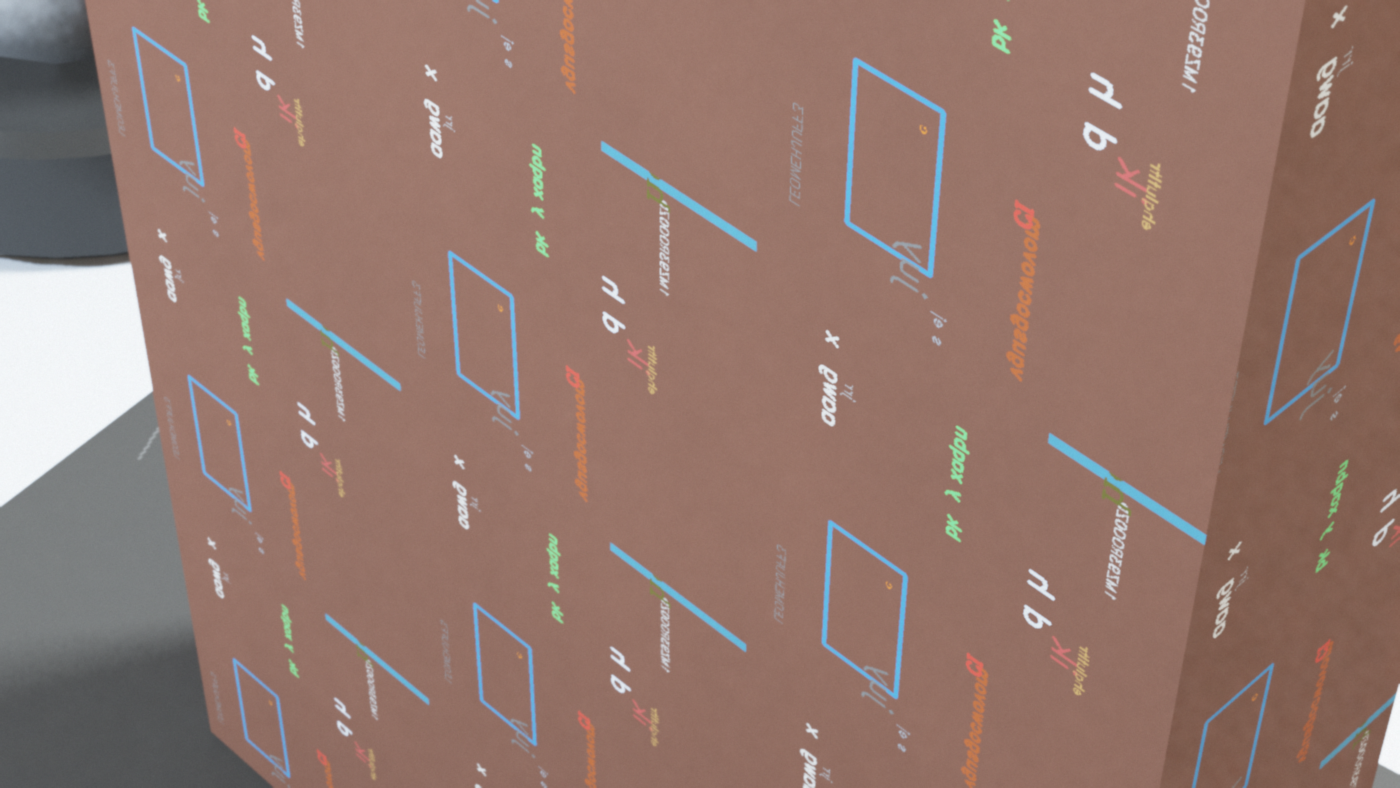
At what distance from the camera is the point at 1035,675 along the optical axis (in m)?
0.324

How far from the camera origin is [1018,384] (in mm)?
300

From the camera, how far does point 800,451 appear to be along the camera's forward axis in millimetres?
337

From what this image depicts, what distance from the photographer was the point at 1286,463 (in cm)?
29.6

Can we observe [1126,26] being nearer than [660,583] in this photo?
Yes

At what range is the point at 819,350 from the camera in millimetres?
324

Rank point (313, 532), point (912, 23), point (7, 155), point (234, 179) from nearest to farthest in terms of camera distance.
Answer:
point (912, 23) < point (234, 179) < point (313, 532) < point (7, 155)

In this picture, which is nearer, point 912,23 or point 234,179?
point 912,23

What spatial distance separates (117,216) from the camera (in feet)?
2.019

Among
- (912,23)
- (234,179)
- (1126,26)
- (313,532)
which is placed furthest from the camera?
(313,532)

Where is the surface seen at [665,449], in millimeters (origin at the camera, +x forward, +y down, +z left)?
(359, 7, 4)

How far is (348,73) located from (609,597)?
7.8 centimetres

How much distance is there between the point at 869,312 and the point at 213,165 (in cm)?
13.4

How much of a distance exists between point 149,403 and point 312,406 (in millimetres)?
174

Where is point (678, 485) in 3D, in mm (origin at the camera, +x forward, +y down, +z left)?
(361, 11, 3)

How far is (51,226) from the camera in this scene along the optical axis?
0.615 meters

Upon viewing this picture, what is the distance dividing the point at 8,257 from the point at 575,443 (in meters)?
0.287

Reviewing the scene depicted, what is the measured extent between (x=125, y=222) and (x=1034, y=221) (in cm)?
20.0

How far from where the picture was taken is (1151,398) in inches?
11.24

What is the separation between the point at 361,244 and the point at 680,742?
0.081m

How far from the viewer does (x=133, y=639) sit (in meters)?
0.546

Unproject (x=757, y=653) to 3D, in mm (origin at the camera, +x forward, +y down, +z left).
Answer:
(368, 33, -7)
